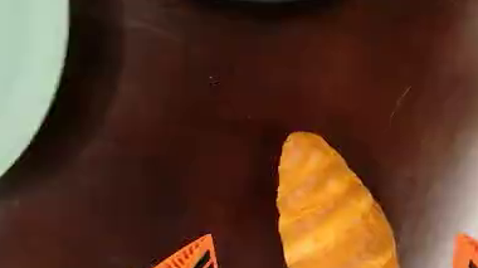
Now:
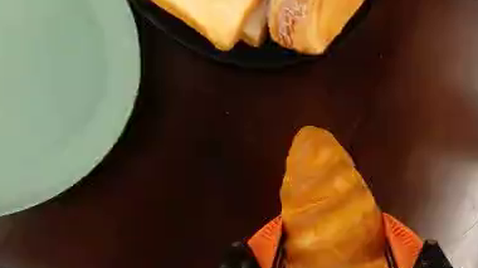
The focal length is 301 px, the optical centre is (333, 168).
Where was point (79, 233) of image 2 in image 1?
[8, 249]
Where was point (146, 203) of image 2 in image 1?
[96, 209]
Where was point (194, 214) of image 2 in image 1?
[165, 225]
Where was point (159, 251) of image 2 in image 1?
out of view
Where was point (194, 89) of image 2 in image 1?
[157, 39]
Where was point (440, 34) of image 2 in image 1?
out of view
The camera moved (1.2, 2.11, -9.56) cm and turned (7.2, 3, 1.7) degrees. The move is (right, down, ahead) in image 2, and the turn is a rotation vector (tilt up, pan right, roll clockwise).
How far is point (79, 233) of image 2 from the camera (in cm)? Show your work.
In image 1: (8, 249)
Lens distortion: too large to triangulate
Estimated depth ≈ 25.6 cm
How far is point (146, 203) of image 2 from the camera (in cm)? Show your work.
In image 1: (96, 209)
Lens distortion: small
Corrected for the turn = (96, 209) rotated by (-7.2, -3, -1.7) degrees = (64, 259)
Parallax in x = 64 − 146 = -82 px
Pixels from centre = 64 − 333 = -269 px
Depth = (focal length × move right − pixels from centre × move ahead) ÷ parallax = (301 × 1.2 − (-269) × (-9.56)) ÷ (-82) = (361.2 − 2571.64) ÷ (-82) = -2210.44 ÷ (-82) = 27.0 cm
